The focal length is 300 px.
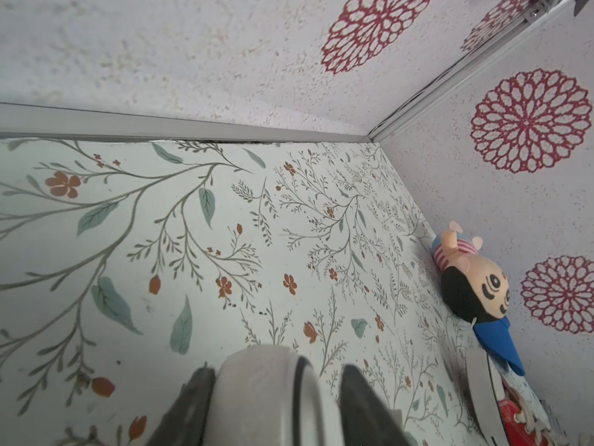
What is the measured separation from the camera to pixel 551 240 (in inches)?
27.96

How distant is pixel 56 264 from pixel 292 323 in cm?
14.9

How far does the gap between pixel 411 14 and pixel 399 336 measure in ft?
1.22

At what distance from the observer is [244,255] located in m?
0.22

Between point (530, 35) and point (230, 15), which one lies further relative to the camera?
point (530, 35)

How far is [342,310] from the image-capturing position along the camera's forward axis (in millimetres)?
282

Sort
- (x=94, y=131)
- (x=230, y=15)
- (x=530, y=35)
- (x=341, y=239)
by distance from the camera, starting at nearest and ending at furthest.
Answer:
(x=94, y=131) < (x=230, y=15) < (x=341, y=239) < (x=530, y=35)

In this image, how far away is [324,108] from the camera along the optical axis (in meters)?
0.44

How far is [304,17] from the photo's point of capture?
264 millimetres

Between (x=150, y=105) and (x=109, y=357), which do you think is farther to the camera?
(x=150, y=105)

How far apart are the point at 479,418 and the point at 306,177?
0.36 m

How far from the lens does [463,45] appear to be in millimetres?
594

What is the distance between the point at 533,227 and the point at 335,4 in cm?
71.1

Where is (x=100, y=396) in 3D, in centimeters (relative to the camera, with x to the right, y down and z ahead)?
(-8.1, 6.7, 12.2)

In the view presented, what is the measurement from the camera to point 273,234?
258mm

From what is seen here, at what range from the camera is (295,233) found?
28.2cm

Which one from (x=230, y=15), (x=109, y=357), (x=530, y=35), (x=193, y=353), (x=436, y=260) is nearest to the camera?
(x=109, y=357)

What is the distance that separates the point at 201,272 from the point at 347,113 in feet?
1.33

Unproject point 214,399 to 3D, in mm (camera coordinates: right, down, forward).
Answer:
(-23, 45, 83)

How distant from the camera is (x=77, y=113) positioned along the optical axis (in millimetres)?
177

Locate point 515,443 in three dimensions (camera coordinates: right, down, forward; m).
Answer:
(0.263, 0.248, 0.381)

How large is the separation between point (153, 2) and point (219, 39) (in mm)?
59

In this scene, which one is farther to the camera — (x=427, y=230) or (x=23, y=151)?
(x=427, y=230)
